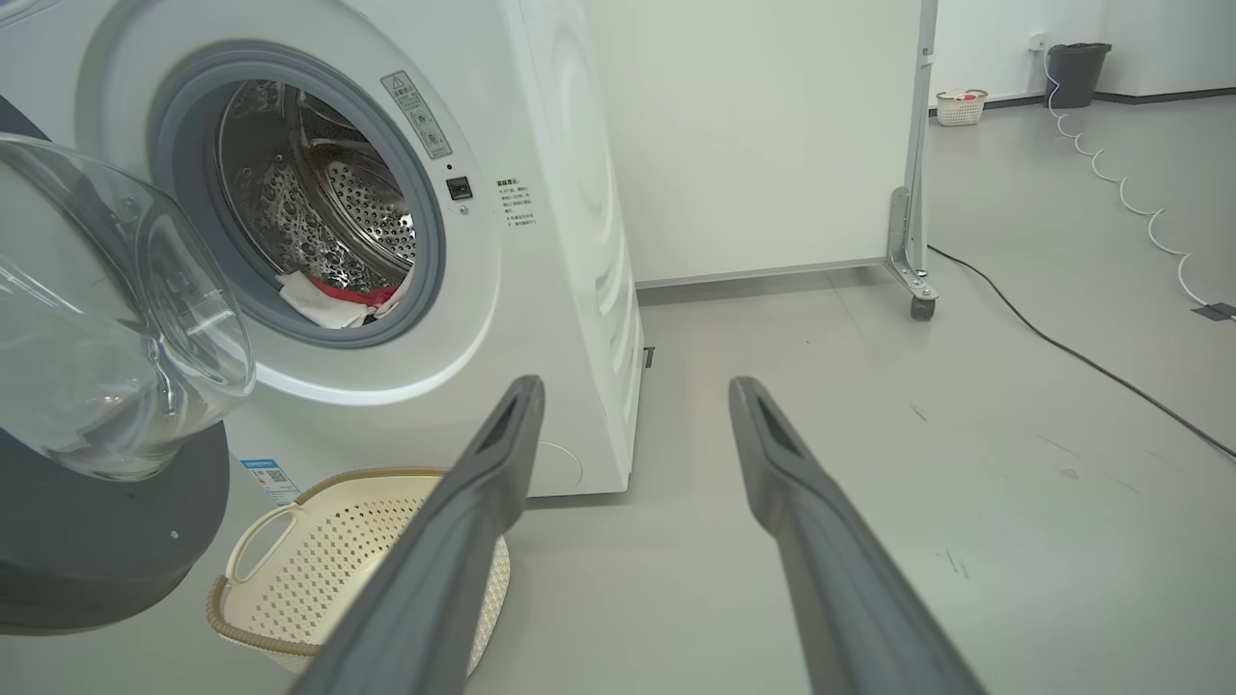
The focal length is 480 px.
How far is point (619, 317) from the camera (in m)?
0.692
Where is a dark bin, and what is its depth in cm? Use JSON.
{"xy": [1075, 61], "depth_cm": 185.1}
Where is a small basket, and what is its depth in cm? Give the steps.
Location: (276, 609)
Edges: (243, 644), (368, 470)
Span in the image = sqrt((368 - 243)^2 + (644 - 470)^2) = 214 px
Real span: about 21.1 cm
Depth = focal length * real span / span in the image = 480 * 21.1 / 214 = 47.3 cm
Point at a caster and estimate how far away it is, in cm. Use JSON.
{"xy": [920, 305], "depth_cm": 87.8}
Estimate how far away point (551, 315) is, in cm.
48.5
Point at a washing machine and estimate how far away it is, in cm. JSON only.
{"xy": [444, 206], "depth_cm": 44.9}
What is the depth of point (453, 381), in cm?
54.0
